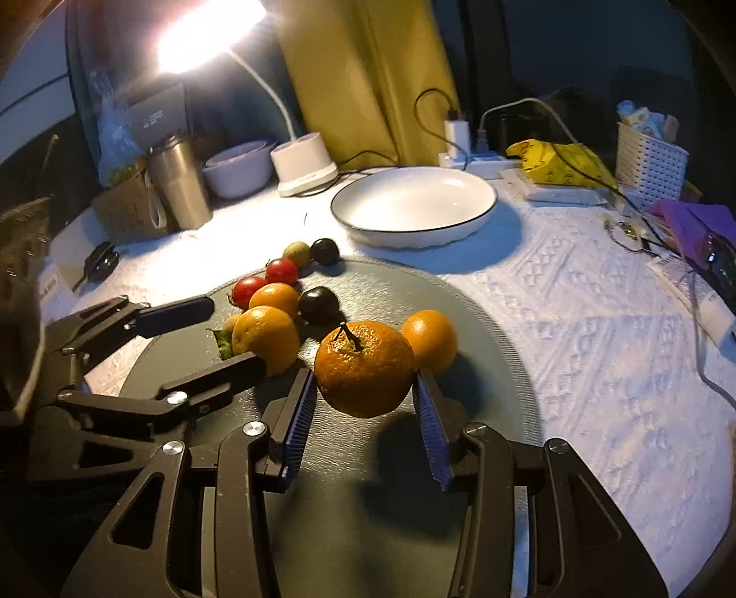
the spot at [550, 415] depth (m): 0.12
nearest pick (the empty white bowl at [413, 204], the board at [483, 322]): board
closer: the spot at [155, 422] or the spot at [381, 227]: spot at [155, 422]
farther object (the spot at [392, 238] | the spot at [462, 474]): spot at [392, 238]
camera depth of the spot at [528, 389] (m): 0.14
